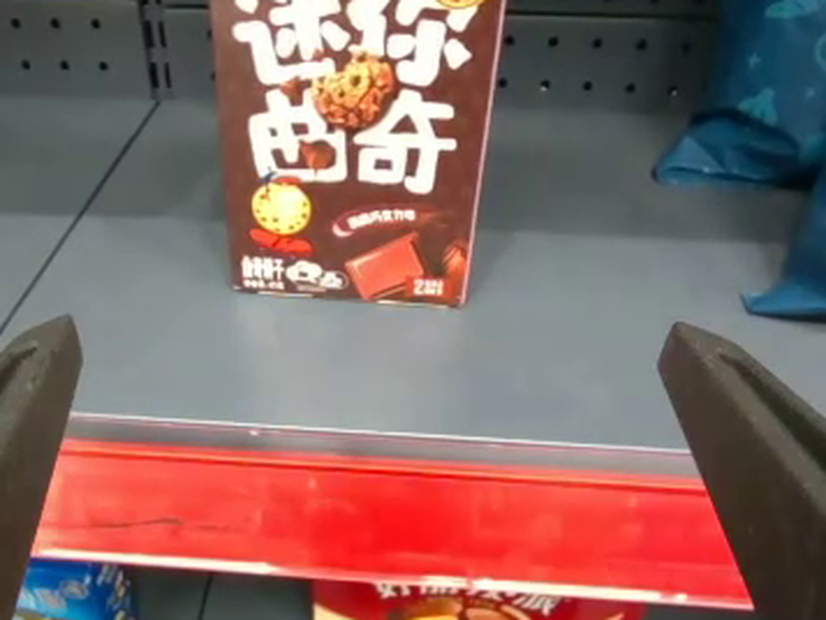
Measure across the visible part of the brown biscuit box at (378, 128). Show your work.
True span ≈ 9.1 cm
Edges: (220, 128), (487, 128)
Span in the image = 487 - 220 = 267 px
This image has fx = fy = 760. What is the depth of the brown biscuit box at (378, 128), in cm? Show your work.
Depth = focal length * true span / span in the image = 760 * 9.1 / 267 = 25.9 cm
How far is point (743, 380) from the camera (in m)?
0.11
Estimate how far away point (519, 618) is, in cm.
62.7
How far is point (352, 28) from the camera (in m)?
0.24
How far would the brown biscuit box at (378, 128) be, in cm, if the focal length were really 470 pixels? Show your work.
Depth = focal length * true span / span in the image = 470 * 9.1 / 267 = 16.0 cm
